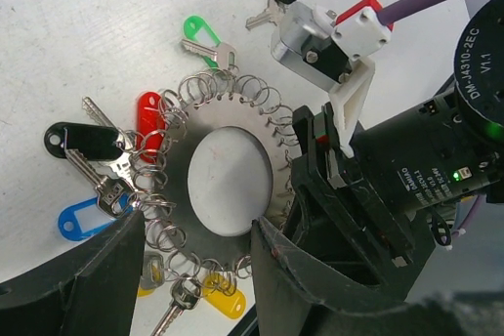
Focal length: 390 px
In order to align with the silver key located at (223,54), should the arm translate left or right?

right

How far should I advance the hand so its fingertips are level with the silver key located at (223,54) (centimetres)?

18.2 centimetres

